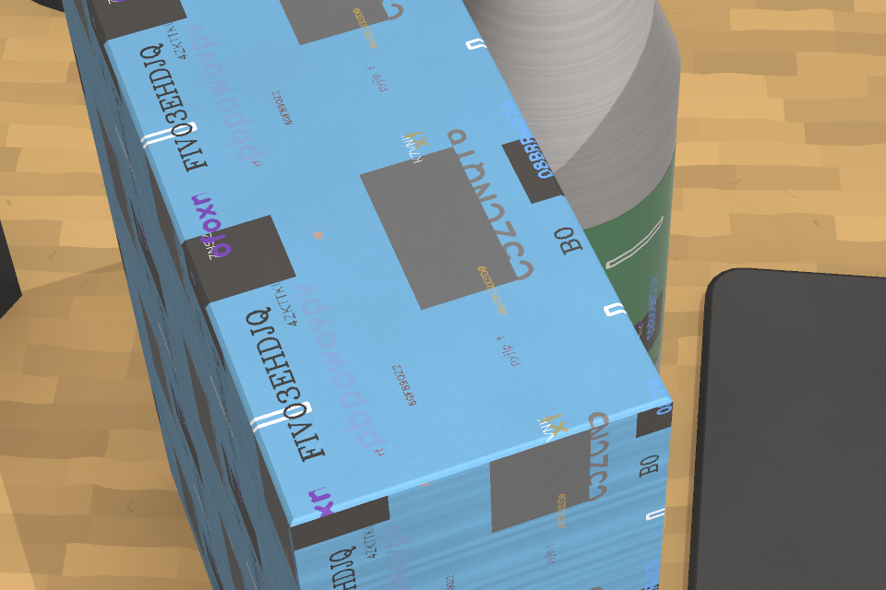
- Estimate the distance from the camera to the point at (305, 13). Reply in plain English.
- The point at (305, 13) has a depth from the camera of 41.2 cm.
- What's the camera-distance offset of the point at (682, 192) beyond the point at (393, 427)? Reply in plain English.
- The extra depth of the point at (682, 192) over the point at (393, 427) is 31.0 cm.
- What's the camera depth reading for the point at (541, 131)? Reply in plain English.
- From where the picture was taken, the point at (541, 131) is about 49.0 cm away.
